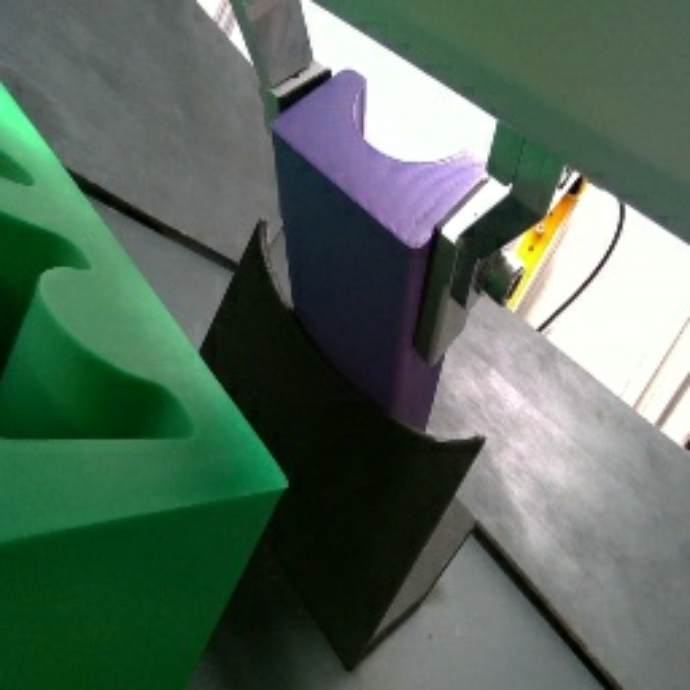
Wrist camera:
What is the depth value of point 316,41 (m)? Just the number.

0.797

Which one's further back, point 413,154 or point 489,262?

point 413,154

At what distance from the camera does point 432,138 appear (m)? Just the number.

0.661

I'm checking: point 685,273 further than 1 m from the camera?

no

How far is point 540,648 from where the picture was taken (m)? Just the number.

0.262

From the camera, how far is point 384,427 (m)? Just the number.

0.147

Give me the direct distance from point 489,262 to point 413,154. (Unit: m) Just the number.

0.615

